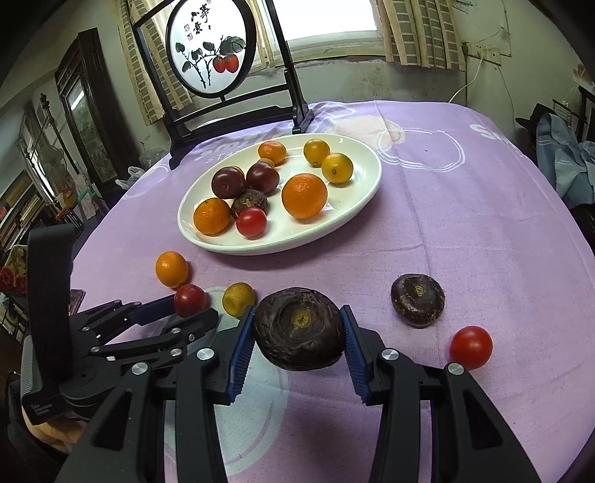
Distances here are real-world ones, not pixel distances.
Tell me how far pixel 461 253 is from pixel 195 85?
623 mm

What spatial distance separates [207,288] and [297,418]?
146 mm

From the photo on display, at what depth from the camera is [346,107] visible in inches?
17.74

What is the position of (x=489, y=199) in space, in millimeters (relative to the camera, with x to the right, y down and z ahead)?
(220, -62, 191)

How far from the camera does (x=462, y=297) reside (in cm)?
14.4

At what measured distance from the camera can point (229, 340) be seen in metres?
0.089

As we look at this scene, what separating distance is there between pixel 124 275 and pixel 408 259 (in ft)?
1.169

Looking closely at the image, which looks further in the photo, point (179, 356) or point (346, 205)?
point (346, 205)

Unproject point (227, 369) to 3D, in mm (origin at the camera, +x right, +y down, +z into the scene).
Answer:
(-26, 41, 72)

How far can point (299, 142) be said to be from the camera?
335mm

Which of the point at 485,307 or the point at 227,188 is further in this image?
the point at 227,188

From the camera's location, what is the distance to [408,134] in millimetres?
314

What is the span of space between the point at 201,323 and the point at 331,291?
4.11 inches

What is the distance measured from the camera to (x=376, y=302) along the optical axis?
16.5cm

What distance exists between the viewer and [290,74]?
0.345 m

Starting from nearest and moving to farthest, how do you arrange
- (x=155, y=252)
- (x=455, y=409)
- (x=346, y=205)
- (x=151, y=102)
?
(x=455, y=409) → (x=346, y=205) → (x=155, y=252) → (x=151, y=102)

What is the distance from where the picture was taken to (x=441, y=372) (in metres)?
0.067

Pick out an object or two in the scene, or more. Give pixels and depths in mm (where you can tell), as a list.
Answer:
- white oval plate (356,207): 185 mm
- painted round panel (211,48)
- red tomato (470,347): 102 mm
- dark wrinkled fruit (299,328): 101 mm
